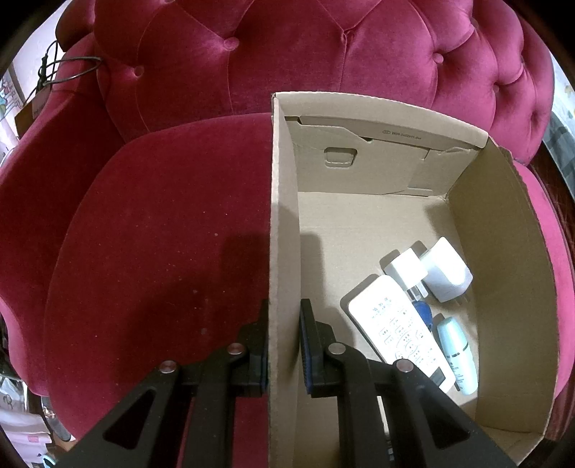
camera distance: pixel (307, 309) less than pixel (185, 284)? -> yes
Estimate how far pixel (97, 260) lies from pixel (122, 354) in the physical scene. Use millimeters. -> 129 mm
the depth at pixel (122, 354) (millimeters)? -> 163 mm
